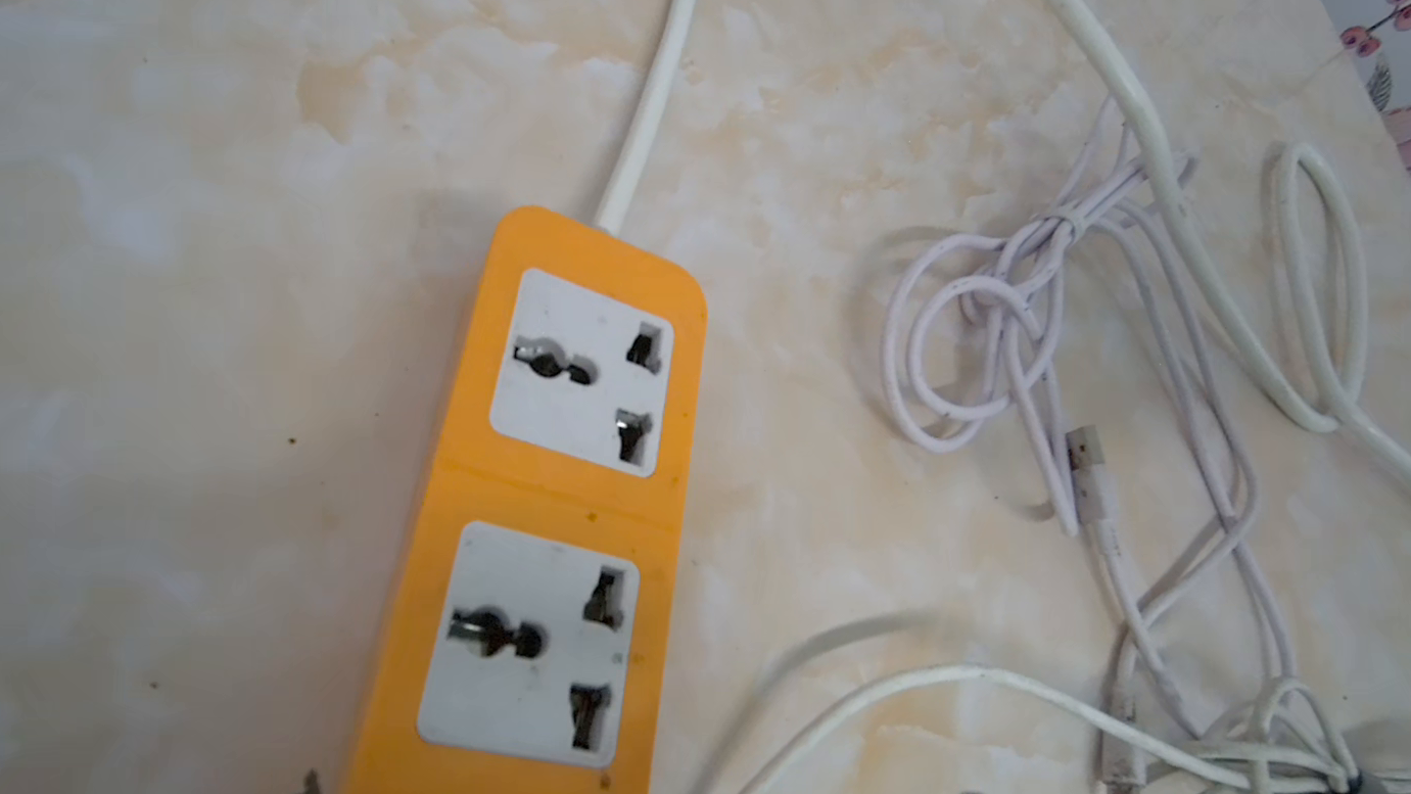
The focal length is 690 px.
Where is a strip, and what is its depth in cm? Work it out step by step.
Location: (560, 499)
Edges: (381, 639), (663, 675)
Size in pixels = √((663 - 381)² + (675 - 639)²) = 284 px
True size ≈ 4.6 cm
Distance from the camera = focal length × true size / size in pixels = 690 × 4.6 / 284 = 11.2 cm
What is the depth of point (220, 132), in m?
0.150
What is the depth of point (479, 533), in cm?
11.2
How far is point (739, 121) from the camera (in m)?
0.215
